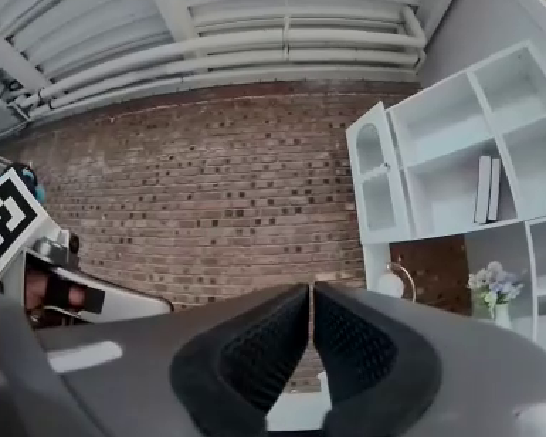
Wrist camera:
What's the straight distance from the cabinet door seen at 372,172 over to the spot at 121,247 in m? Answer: 1.71
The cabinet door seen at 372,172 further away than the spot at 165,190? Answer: Nope.
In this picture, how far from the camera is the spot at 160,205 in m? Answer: 1.45
